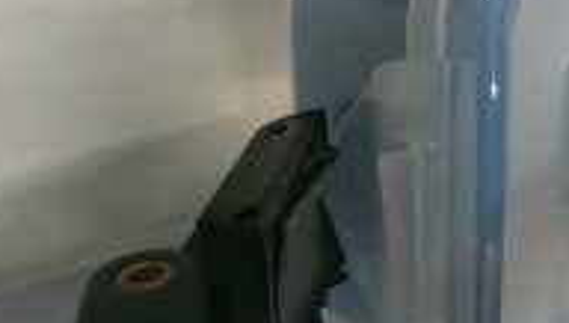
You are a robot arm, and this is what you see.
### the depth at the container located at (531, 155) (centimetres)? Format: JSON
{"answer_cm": 8.5}

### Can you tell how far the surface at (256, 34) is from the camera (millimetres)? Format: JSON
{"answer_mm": 151}

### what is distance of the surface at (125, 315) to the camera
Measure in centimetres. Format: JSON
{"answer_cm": 6.7}

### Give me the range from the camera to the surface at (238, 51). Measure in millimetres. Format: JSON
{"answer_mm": 147}

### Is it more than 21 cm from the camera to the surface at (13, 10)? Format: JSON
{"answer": false}

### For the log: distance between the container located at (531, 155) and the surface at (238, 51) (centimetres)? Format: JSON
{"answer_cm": 8.0}

